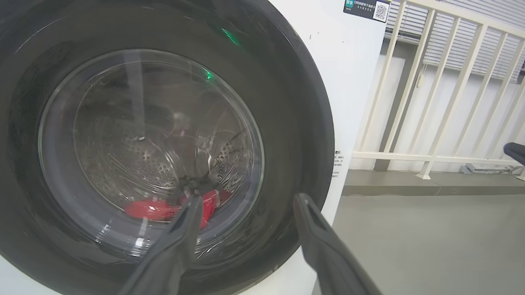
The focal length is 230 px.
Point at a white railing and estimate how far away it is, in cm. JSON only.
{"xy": [471, 136], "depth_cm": 149.1}
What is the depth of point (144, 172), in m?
0.384
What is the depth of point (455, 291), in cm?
70.8
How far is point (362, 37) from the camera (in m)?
0.292
